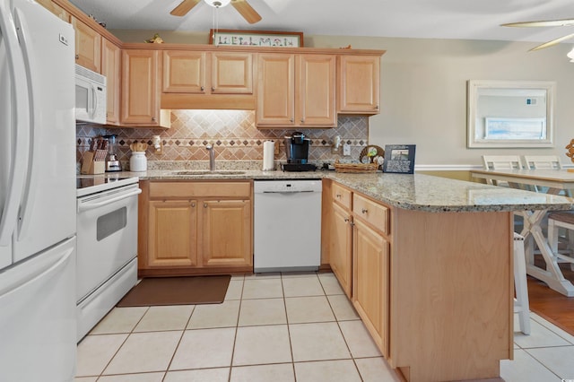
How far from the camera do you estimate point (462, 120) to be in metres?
3.83

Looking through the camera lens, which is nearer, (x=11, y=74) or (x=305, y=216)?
(x=11, y=74)

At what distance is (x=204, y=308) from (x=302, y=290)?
0.76 meters

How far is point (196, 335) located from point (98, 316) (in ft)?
2.14

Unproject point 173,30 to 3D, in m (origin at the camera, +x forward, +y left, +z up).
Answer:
(3.47, 1.17, 1.66)

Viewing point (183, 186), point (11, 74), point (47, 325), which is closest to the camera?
point (11, 74)

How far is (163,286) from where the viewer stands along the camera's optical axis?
2.69 meters

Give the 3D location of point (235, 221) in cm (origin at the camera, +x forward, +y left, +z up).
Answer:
(290, 44, -26)

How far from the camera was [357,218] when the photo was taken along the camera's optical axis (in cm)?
209

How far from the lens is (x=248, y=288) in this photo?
2656 millimetres

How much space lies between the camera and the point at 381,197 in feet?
5.10

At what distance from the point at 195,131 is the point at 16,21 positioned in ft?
8.11

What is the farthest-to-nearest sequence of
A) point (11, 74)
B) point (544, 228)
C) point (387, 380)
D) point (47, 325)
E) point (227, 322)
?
point (544, 228)
point (227, 322)
point (387, 380)
point (47, 325)
point (11, 74)

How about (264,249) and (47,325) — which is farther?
(264,249)

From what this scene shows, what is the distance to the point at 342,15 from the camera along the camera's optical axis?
10.5 feet

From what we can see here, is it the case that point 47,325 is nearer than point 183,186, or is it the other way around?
point 47,325

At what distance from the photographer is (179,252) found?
286 cm

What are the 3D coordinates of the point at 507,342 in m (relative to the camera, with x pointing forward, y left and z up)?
(1.52, -0.99, -0.68)

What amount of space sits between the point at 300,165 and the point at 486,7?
220 cm

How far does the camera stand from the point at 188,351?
179 centimetres

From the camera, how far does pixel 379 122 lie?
12.2 feet

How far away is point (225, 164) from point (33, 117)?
246 centimetres

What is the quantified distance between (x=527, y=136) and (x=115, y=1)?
14.9 feet
